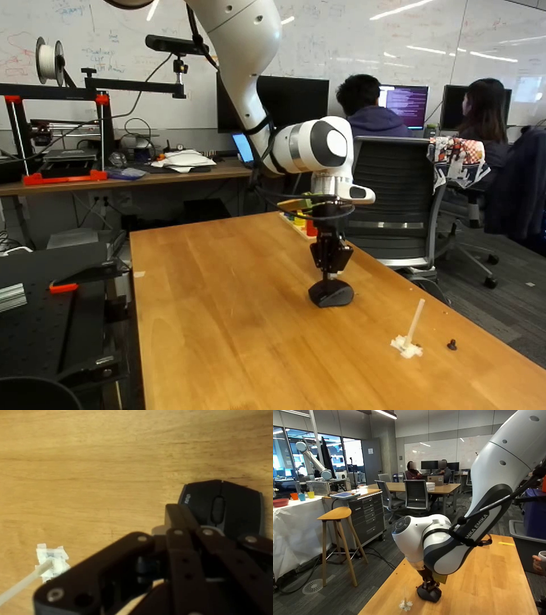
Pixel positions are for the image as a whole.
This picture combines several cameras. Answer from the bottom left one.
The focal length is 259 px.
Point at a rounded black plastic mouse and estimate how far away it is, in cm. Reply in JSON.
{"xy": [239, 507], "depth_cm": 18.4}
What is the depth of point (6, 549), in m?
0.306
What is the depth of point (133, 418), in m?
0.220
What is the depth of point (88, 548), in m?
0.259
